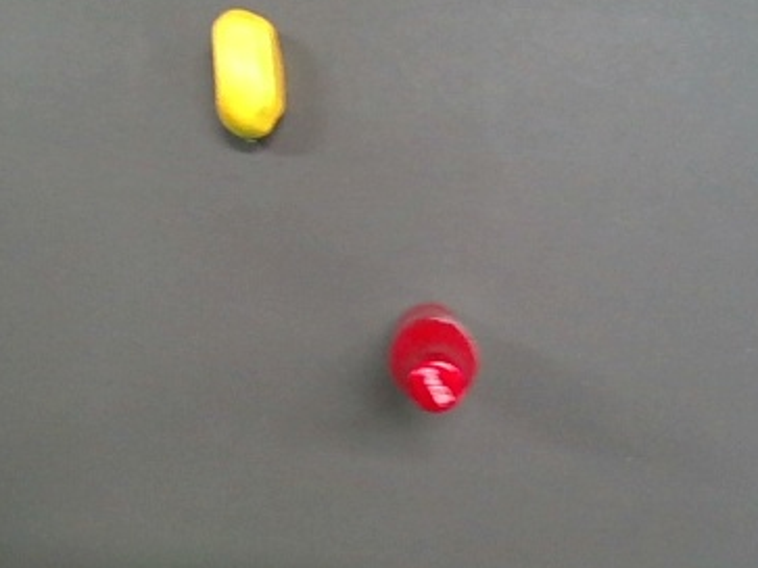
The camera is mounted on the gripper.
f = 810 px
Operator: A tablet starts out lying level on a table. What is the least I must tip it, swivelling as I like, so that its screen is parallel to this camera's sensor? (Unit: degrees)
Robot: 4°
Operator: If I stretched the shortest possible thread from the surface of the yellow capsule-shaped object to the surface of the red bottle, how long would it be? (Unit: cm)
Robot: 15 centimeters
